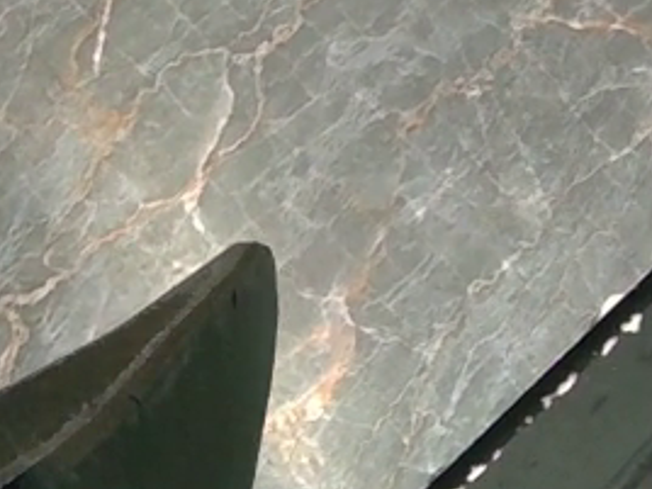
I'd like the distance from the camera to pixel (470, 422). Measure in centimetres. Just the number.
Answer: 31.5
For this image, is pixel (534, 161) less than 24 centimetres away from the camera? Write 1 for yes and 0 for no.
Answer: 0
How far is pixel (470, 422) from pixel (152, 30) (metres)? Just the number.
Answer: 0.145
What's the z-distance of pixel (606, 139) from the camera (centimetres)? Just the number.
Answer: 33.4
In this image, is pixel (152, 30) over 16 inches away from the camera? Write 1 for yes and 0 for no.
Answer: 0
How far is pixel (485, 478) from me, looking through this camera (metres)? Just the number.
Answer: 0.319
